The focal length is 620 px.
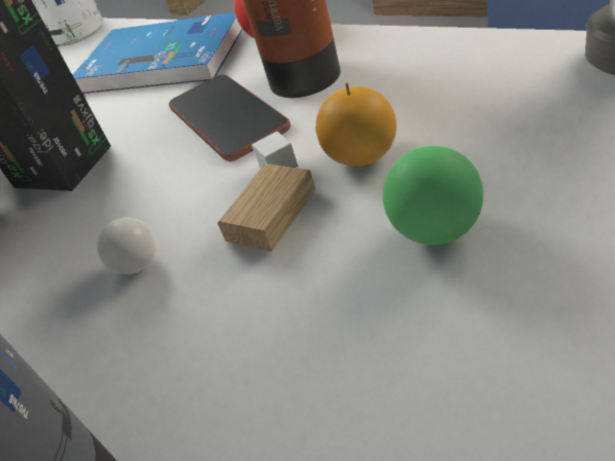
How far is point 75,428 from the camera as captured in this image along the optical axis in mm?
310

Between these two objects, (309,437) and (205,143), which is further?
(205,143)

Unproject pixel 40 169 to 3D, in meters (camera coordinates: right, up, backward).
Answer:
(-0.247, 0.057, -0.573)

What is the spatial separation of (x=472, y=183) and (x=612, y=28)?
23.7cm

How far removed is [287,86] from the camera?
60.6 centimetres

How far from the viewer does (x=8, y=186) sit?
0.617 metres

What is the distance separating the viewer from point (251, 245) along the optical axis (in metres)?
0.465

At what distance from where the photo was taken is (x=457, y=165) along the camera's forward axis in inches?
15.26

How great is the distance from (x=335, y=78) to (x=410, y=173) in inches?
10.18

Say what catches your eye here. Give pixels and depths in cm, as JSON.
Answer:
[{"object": "phone", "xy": [228, 116], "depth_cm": 60.1}, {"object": "block", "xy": [267, 207], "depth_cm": 46.4}, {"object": "ball", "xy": [433, 194], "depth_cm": 38.1}, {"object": "cube", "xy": [275, 151], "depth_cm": 50.9}]

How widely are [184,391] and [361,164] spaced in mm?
220

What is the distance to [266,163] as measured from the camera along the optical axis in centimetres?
51.2

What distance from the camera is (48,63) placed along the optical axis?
54.6 cm

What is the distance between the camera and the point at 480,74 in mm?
567

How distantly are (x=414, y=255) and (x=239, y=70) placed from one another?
35.8cm

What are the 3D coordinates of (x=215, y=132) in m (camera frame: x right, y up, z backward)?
(-0.087, 0.093, -0.585)
